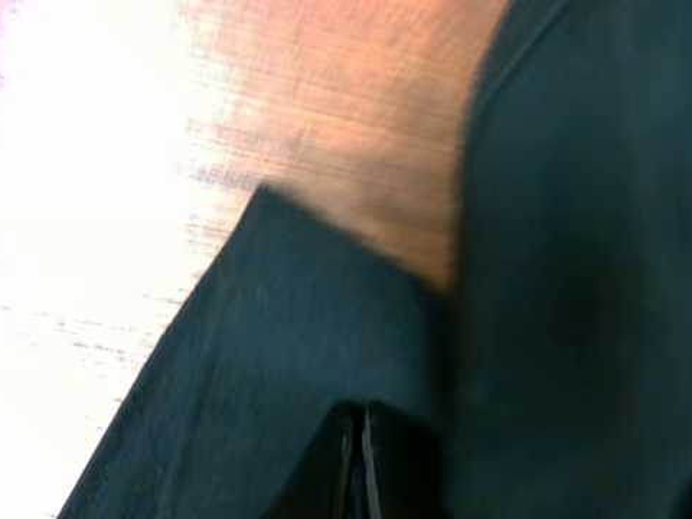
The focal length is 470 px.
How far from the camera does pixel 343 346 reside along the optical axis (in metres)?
0.106

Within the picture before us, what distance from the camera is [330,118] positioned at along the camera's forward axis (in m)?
0.101

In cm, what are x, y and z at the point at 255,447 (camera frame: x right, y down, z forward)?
(-2.1, 4.3, 10.8)

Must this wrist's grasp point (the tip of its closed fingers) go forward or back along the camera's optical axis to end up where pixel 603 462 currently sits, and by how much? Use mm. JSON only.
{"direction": "forward", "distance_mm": 18}

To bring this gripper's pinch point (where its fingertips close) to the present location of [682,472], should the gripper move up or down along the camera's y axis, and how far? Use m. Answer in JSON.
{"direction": "down", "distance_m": 0.020}

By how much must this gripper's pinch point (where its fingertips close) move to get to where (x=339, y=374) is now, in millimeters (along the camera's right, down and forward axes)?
(-4, -8, 12)

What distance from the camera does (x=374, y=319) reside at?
0.105 meters

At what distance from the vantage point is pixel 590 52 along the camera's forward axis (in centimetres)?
10.2

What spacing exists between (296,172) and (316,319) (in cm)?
3.3

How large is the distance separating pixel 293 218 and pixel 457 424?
0.062 m

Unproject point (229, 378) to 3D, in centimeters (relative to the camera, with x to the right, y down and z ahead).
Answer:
(-2.6, 2.7, 10.6)

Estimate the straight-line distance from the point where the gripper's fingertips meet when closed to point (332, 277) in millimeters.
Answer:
32

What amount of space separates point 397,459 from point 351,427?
1.5cm

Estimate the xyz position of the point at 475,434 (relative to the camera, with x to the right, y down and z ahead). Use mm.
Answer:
(31, 42, 111)

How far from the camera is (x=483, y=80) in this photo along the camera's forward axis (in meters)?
0.102

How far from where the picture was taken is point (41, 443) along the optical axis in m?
0.102

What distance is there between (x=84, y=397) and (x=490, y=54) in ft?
0.379

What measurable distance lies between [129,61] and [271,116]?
3.1cm

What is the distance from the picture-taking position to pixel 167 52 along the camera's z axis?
0.319 ft

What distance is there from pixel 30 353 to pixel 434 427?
90 millimetres

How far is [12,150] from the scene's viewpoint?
0.318 feet

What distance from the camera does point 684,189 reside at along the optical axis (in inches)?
4.25
